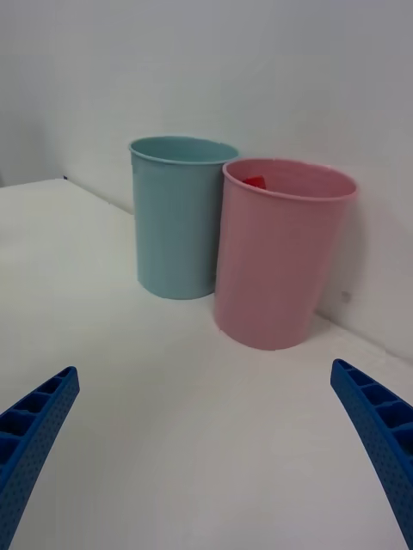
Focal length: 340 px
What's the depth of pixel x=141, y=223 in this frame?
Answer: about 51.1 centimeters
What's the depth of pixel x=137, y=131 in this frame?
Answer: about 70.6 centimeters
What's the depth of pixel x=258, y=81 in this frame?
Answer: about 48.5 centimeters
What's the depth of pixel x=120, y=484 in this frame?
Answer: about 30.8 centimeters
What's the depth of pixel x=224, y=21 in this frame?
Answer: about 49.0 centimeters
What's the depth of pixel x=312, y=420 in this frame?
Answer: about 37.8 centimeters
